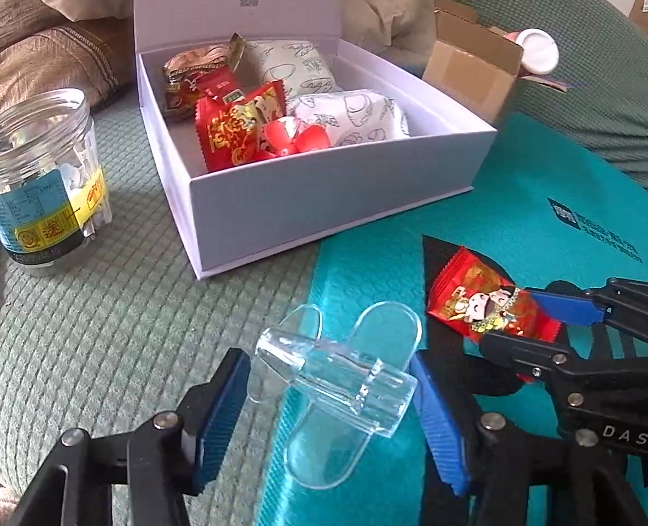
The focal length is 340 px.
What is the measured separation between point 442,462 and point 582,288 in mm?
238

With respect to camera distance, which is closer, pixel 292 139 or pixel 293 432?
pixel 293 432

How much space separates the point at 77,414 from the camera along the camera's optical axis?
10.6 centimetres

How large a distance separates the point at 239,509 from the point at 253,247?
0.404 ft

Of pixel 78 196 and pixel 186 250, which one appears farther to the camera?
pixel 186 250

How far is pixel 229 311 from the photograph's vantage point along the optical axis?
15.6cm

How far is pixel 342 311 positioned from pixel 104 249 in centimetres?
13.8

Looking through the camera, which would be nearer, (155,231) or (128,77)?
(155,231)

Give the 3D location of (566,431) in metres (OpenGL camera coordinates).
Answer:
(0.092, -0.064, -0.090)

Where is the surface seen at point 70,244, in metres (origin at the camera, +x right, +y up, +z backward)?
(-0.136, 0.010, -0.142)

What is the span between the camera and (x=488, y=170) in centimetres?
30.0

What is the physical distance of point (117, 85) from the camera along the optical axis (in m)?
0.26

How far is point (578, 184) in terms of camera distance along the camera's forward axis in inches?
14.18

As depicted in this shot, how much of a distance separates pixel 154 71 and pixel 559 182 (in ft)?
1.54

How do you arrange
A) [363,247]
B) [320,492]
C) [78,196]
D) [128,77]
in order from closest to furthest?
[320,492] < [78,196] < [363,247] < [128,77]

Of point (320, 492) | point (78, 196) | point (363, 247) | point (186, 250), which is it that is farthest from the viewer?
point (363, 247)

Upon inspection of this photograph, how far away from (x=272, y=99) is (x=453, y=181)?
0.14 meters

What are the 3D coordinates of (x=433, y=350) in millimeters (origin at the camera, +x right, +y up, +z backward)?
(56, -45, -161)

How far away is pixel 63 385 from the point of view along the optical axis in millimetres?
111

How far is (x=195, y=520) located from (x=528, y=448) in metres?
0.12

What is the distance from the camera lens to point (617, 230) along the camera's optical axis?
314 mm

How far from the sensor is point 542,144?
415mm

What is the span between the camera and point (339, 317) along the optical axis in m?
0.16
